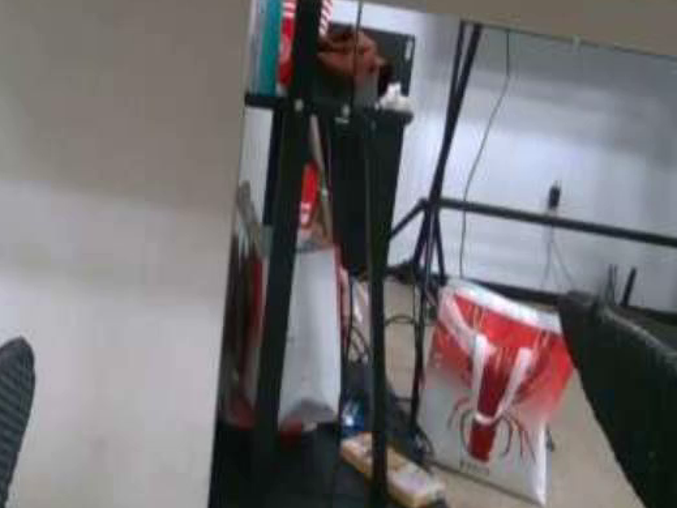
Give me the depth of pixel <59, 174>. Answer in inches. Pixel <59, 174> is at a depth of 32.2 inches.
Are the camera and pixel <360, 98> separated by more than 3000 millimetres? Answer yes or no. No.
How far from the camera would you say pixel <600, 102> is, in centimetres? Pixel <600, 102> is at a depth of 311.9 centimetres.
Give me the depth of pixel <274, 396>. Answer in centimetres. The range from the camera to pixel <274, 396> is 103.1 centimetres.
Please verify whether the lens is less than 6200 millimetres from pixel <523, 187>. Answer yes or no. Yes.
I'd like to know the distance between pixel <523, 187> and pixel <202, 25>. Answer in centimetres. In the real scene, pixel <523, 187> and pixel <202, 25> are separated by 253.8 centimetres, point to point.
